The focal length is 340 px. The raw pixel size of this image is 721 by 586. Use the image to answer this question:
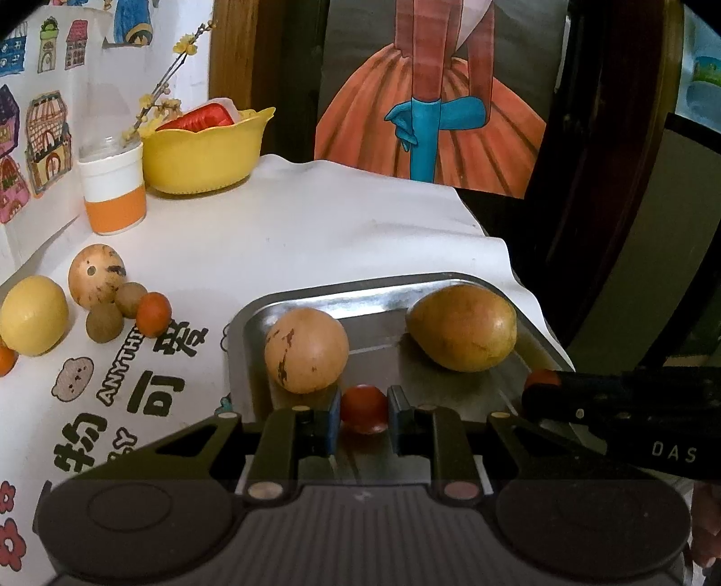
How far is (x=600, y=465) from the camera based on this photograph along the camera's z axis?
57mm

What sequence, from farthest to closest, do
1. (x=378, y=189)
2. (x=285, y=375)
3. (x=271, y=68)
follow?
(x=271, y=68) > (x=378, y=189) > (x=285, y=375)

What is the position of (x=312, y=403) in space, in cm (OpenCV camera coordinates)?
(-2.8, 5.0, 17.8)

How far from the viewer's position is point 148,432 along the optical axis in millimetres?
145

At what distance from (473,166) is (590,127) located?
39.7 cm

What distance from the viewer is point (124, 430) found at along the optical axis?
0.142 metres

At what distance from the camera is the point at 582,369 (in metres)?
0.770

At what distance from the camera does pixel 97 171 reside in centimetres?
24.7

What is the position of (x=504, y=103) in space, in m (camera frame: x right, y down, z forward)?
(0.362, -0.533, 0.678)

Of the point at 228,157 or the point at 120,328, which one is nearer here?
the point at 120,328

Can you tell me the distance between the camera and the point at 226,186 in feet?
1.391

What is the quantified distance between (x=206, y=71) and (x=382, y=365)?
1.878 ft

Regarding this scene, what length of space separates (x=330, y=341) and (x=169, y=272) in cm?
18.3

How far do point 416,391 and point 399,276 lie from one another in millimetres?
100

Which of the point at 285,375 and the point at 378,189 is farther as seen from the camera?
the point at 378,189

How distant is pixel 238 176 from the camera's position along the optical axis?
40.1cm

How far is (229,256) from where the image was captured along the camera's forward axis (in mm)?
289

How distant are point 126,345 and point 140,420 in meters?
0.066

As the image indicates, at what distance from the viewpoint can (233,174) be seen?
0.392 m

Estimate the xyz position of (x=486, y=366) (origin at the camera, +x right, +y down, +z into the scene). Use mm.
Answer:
(72, 32, 185)

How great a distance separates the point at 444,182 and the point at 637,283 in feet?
1.829

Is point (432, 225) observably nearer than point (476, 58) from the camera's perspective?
Yes

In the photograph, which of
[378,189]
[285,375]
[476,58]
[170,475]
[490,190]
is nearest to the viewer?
[170,475]
